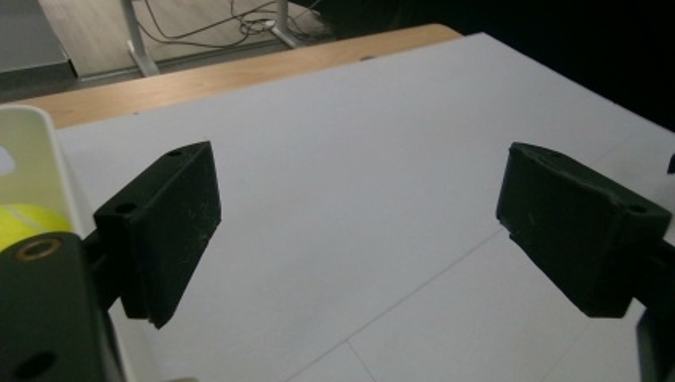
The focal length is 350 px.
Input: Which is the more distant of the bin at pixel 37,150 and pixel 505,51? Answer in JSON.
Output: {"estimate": "pixel 505,51"}
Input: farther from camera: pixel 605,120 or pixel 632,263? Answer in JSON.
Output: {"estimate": "pixel 605,120"}
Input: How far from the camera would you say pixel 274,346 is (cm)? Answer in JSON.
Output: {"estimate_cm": 21.4}
